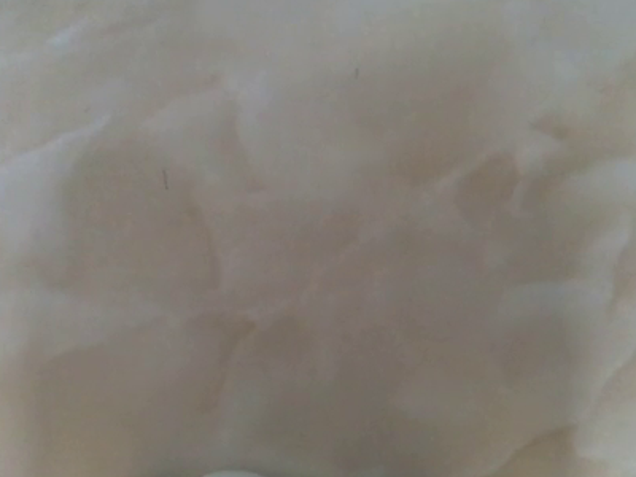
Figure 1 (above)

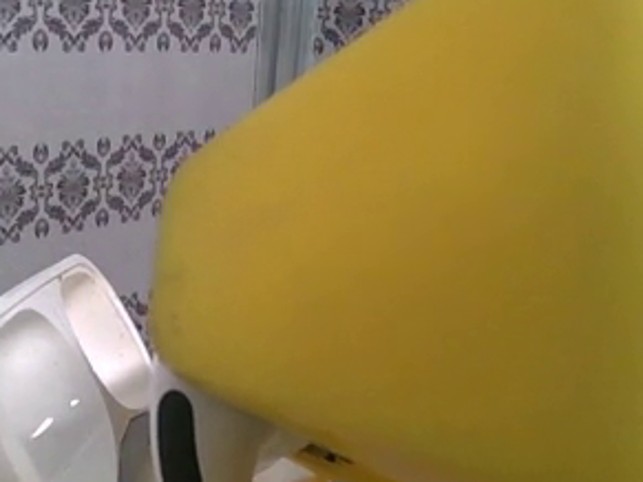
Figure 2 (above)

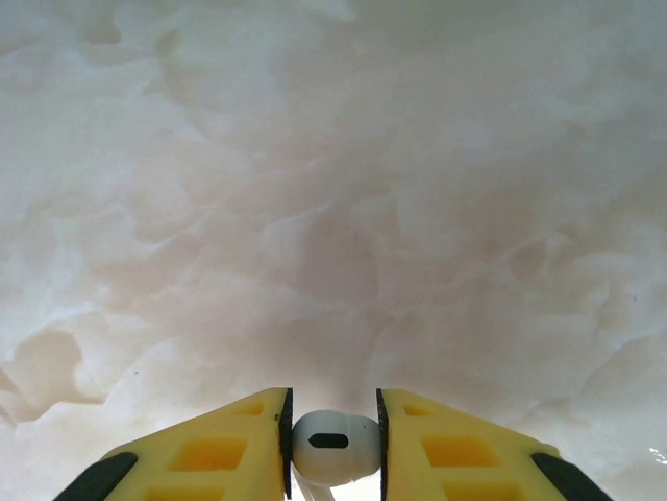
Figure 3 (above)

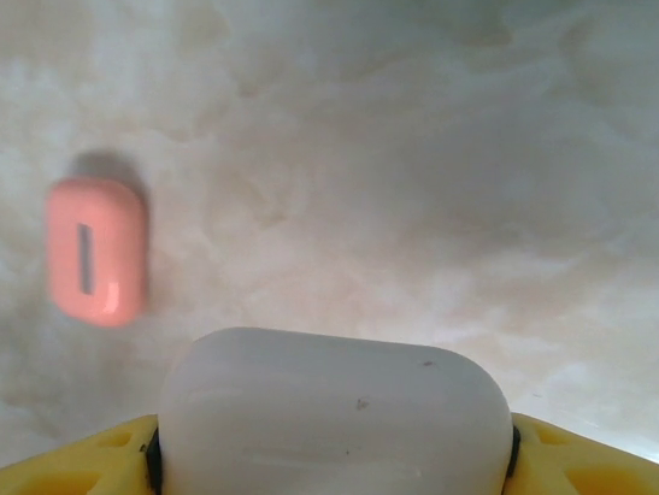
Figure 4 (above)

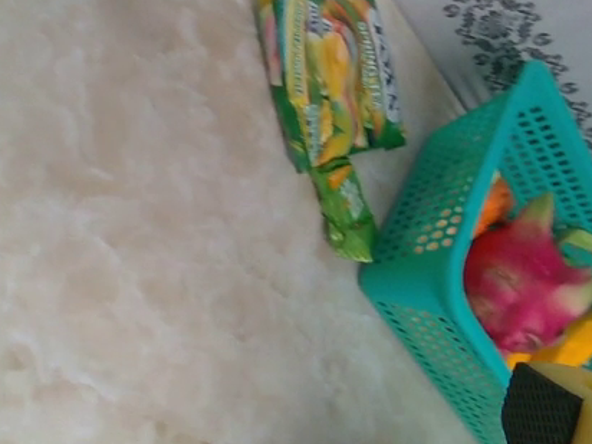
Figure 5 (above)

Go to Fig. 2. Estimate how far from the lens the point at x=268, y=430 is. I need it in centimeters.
5.8

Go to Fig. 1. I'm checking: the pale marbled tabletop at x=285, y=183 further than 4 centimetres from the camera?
Yes

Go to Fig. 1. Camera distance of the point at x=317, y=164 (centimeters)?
8.8

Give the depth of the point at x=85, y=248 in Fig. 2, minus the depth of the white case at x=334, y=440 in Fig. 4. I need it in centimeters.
59.8

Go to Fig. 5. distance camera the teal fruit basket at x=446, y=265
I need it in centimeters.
36.3

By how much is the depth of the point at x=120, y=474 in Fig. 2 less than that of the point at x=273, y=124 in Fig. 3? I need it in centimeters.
4.1

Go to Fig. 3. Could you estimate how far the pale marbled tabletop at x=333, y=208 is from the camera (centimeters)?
11.2

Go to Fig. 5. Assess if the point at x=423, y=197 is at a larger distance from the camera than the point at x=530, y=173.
No

